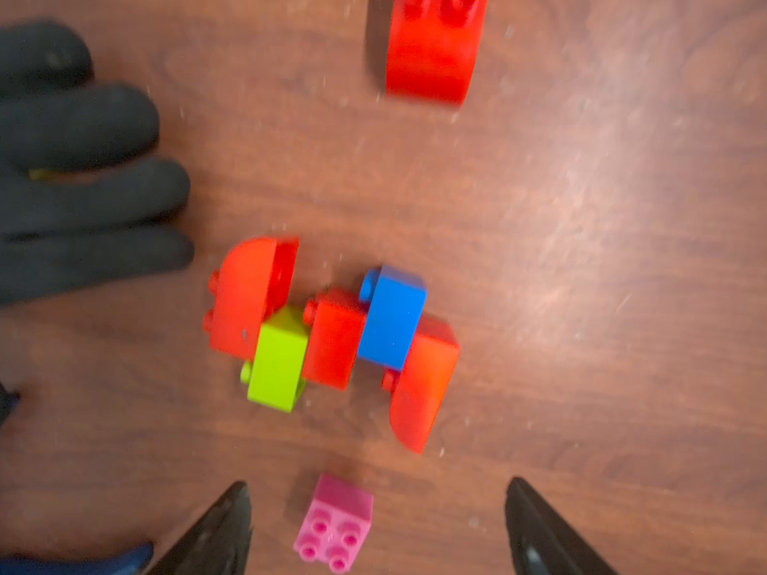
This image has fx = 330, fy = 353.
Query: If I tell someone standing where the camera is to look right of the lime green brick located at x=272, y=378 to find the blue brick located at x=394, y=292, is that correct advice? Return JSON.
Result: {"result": "yes"}
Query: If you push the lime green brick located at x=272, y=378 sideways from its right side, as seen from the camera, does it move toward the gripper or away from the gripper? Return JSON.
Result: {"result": "away from the gripper"}
